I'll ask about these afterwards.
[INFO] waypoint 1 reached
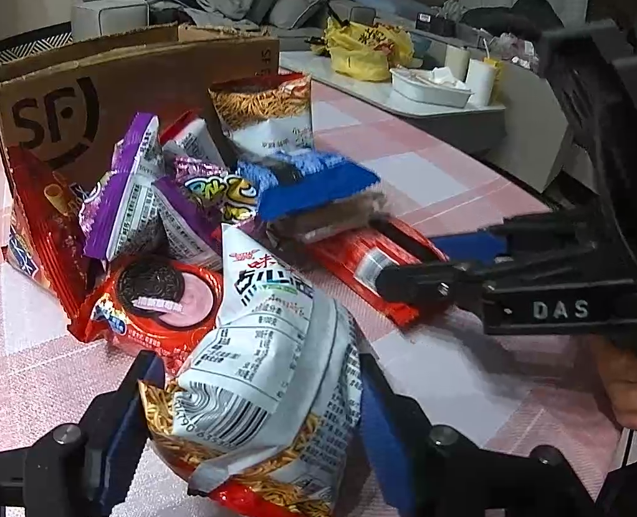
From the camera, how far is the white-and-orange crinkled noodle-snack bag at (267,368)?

9.5 centimetres.

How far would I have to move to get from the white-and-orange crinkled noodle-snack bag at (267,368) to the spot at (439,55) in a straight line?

199.7 centimetres.

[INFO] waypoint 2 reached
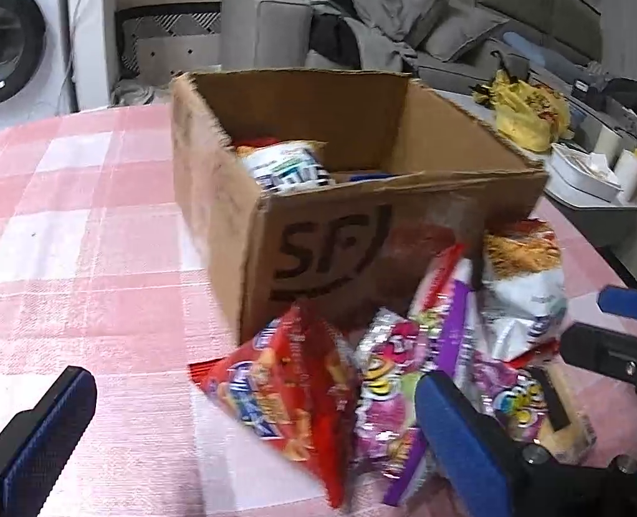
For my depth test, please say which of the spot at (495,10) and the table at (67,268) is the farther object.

The spot at (495,10).

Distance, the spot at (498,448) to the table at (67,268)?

34.2 centimetres.

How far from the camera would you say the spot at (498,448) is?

7.5 centimetres.

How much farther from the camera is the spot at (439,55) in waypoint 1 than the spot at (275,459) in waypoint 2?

145.8 centimetres.

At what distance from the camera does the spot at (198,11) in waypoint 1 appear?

176.1 centimetres.

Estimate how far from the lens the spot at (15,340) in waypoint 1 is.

19.9 centimetres.

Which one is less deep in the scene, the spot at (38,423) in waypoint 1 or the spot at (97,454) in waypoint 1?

The spot at (97,454) in waypoint 1.

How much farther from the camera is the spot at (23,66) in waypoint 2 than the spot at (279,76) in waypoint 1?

93.4 centimetres.

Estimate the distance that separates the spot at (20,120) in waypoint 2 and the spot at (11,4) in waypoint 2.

66.3 centimetres.

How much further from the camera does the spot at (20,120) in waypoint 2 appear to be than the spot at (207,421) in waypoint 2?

124.7 centimetres.

